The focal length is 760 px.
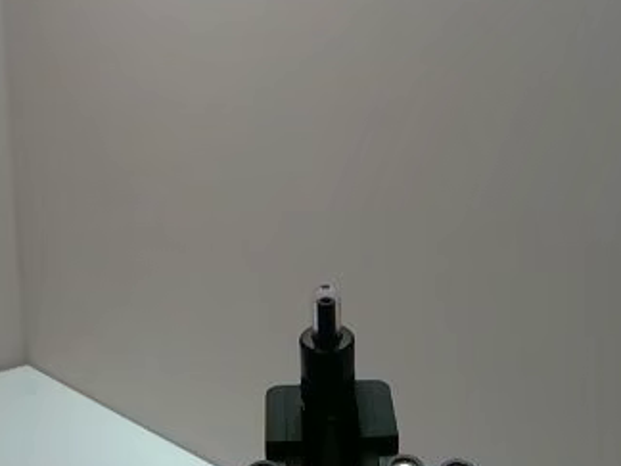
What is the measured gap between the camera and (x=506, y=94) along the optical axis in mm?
439

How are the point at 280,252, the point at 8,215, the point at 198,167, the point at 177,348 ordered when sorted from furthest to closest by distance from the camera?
the point at 8,215, the point at 177,348, the point at 198,167, the point at 280,252

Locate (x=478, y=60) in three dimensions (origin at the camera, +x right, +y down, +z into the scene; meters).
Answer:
(0.101, -0.104, 0.448)

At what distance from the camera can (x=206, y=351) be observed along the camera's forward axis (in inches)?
27.43

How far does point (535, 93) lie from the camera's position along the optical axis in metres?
0.43

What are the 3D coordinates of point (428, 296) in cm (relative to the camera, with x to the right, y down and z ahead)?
(7.9, 4.2, 50.8)

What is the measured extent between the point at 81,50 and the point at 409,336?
0.46m

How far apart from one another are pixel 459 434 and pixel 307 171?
0.21 metres

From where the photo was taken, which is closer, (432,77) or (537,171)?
(537,171)

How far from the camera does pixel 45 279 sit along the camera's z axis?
91.4 cm

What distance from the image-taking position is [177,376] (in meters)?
0.74

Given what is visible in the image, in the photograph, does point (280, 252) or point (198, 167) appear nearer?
point (280, 252)

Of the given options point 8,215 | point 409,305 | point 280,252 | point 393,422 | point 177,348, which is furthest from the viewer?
point 8,215

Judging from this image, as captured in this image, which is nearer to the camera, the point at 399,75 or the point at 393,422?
the point at 393,422

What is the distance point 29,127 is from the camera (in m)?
0.87

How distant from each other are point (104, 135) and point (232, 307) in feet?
0.78

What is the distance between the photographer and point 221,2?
0.60 m

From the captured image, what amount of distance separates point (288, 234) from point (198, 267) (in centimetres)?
12.6

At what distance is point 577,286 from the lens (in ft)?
1.41

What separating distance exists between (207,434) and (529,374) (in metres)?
0.36

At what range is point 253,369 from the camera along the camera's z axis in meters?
0.66

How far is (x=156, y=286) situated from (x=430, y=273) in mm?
328

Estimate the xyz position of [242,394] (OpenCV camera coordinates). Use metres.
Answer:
(-0.059, 0.140, 0.671)
